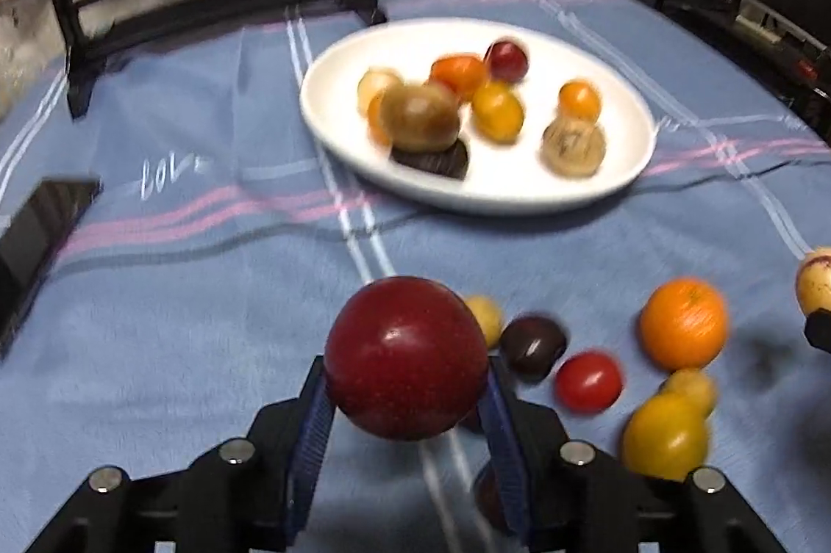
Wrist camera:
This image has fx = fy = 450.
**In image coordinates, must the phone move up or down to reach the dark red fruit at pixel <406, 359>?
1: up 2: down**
2

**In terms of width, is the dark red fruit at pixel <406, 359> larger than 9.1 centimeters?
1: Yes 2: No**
2

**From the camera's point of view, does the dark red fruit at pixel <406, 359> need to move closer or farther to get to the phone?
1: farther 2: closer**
1

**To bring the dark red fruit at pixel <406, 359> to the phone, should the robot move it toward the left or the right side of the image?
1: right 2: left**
2

